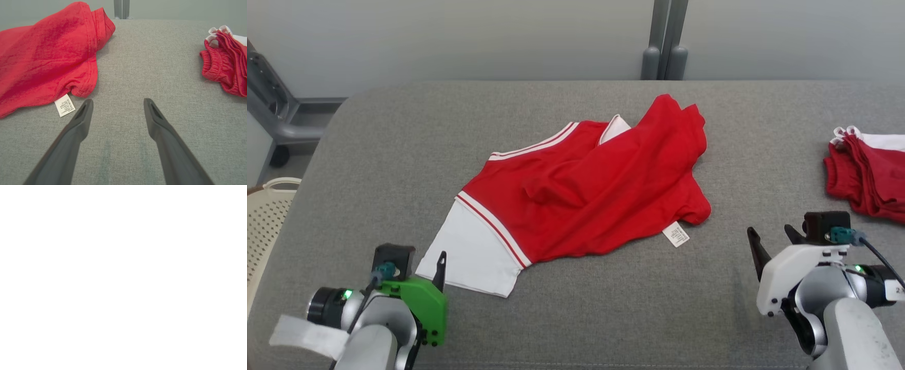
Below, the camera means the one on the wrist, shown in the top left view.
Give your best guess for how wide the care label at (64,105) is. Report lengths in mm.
Approximately 26 mm.
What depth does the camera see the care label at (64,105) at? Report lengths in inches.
Approximately 8.2 in.
